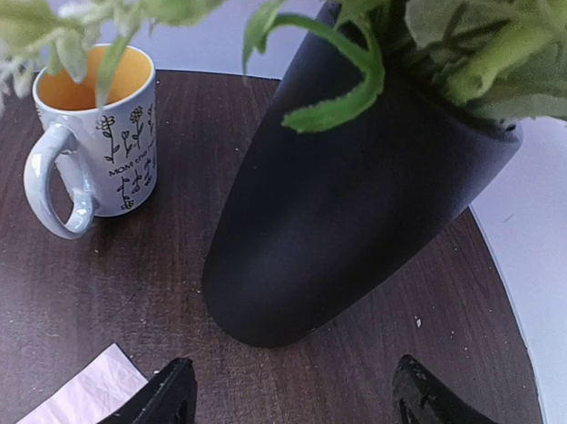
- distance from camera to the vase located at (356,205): 91 mm.
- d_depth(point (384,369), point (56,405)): 89 mm.
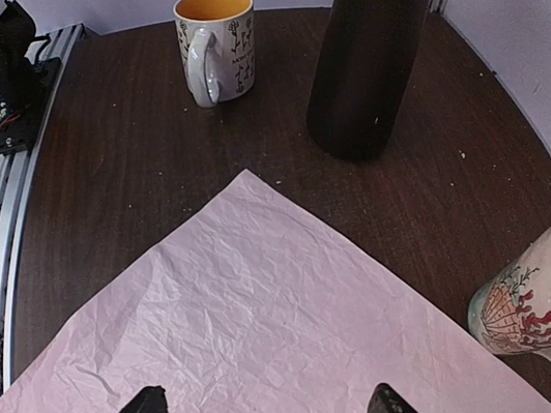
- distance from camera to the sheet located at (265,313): 286 mm.
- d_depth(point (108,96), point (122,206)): 86 mm.
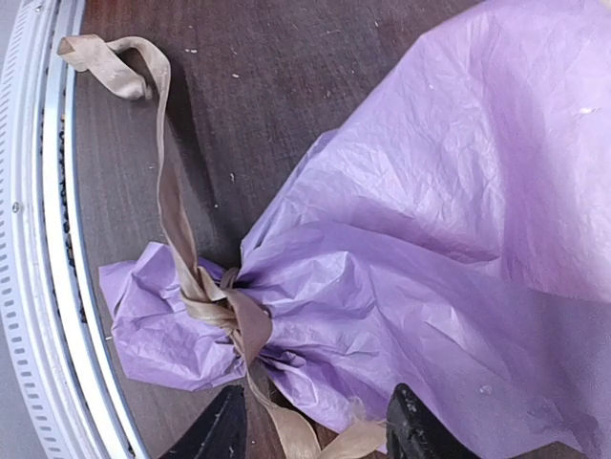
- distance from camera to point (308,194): 156 mm.
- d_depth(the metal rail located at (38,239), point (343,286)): 63 mm.
